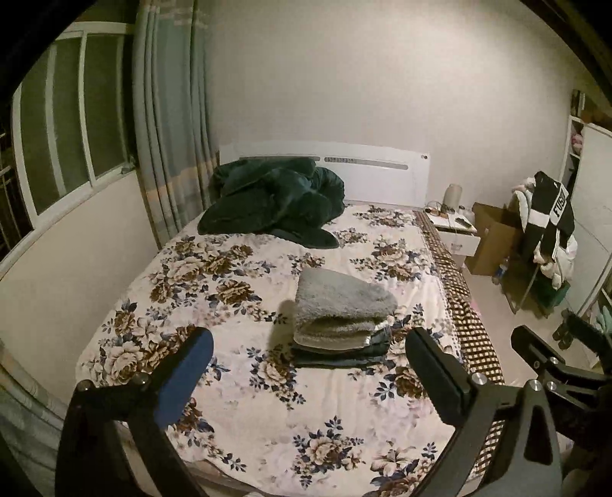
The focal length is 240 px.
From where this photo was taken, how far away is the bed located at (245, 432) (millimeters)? Depth: 581 mm.
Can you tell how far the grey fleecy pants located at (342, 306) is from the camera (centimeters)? The camera is 70.0 cm from the grey fleecy pants located at (342, 306).
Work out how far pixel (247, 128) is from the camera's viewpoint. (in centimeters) Maybe 195.8 cm.
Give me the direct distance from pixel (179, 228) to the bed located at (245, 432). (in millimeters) About 1721 mm.
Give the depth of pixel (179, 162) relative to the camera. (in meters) It's roughly 1.686 m from the lens.
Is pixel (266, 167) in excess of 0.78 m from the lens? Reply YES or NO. YES
